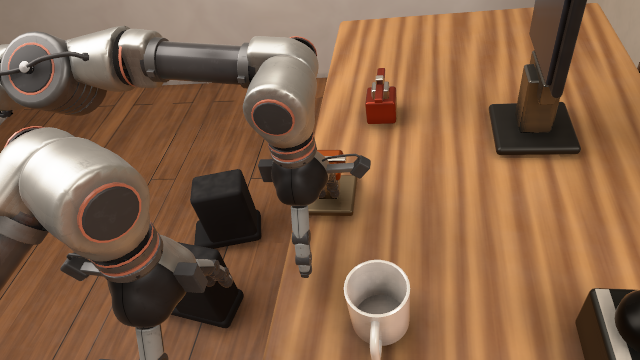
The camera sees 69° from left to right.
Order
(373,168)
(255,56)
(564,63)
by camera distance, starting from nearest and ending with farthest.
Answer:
(255,56) < (564,63) < (373,168)

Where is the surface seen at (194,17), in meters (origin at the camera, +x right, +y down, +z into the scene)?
(-0.691, -0.894, 2.564)

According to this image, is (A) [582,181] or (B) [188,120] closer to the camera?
(A) [582,181]

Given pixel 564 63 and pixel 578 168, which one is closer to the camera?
pixel 564 63

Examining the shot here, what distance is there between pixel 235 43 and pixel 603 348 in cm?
247.1

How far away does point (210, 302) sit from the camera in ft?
5.07

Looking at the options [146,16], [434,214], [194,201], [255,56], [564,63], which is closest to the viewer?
[255,56]

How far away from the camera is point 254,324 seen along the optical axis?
166.4cm

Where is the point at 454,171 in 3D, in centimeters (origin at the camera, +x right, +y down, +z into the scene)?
(24.0, -1.5, 83.0)

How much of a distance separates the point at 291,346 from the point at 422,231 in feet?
0.89

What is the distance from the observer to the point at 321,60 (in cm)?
264.6

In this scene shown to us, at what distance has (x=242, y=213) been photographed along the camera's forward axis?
1.80 metres

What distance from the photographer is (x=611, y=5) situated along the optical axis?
1.73m

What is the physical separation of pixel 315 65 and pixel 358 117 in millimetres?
411

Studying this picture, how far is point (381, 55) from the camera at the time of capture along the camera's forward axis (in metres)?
1.14

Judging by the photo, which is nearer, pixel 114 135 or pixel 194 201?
pixel 194 201

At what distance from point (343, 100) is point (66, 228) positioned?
761 mm

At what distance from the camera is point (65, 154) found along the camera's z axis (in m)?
0.35

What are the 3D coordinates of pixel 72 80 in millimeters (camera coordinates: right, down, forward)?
(-320, -129, 603)

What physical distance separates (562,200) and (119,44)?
2.278 feet

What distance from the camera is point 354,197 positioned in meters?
0.81

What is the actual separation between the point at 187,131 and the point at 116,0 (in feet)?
2.69

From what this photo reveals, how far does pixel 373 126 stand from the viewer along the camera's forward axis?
0.95 meters
